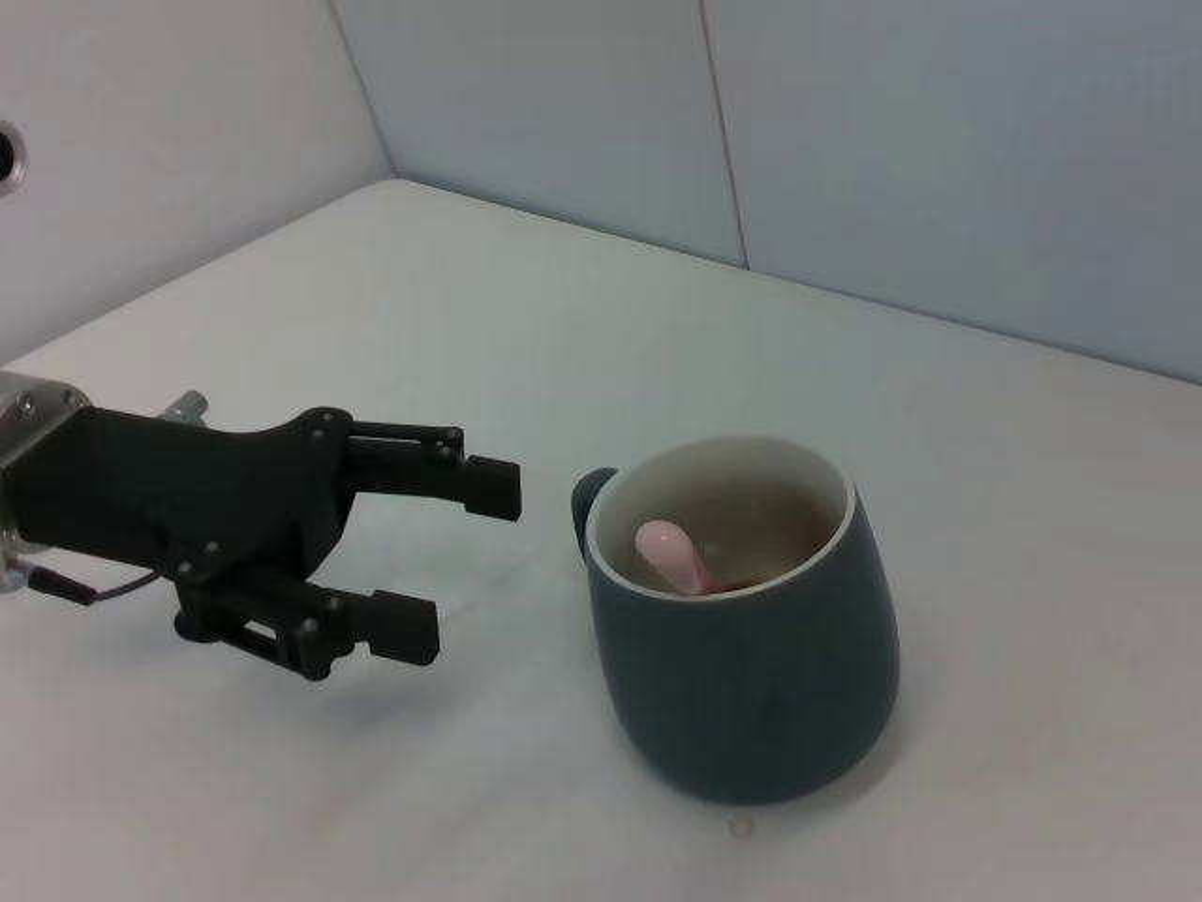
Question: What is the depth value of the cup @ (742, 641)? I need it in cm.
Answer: Looks like 30.3 centimetres.

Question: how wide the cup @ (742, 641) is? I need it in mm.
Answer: Probably around 88 millimetres.

